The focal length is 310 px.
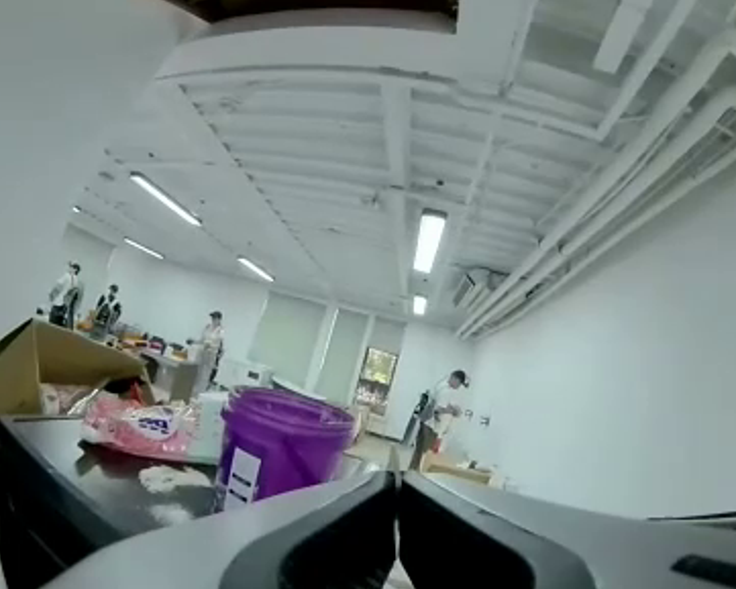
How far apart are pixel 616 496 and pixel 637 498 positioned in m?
0.167

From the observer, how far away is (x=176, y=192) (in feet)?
11.765

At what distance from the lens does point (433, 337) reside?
14.864 ft

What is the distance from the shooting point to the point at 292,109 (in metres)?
2.013

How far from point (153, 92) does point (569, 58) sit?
8.508 ft

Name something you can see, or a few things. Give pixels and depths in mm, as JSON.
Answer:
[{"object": "bucket", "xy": [280, 445], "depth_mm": 281}]

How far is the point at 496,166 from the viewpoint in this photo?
6.465ft

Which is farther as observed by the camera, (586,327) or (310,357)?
(310,357)

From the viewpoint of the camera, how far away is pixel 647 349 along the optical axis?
1298 mm

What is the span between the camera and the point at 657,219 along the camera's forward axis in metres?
1.404

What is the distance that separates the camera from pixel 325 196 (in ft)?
10.178

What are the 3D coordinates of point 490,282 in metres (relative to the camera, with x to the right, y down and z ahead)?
(1.435, -0.159, 3.451)

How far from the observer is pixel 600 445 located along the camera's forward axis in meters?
1.437

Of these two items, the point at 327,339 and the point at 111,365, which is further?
the point at 327,339

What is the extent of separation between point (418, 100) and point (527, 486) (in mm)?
3016

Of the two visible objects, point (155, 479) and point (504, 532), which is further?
point (155, 479)

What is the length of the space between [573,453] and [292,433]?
222.8 cm

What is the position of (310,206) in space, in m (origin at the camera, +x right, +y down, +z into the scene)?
(-0.640, -0.985, 3.389)
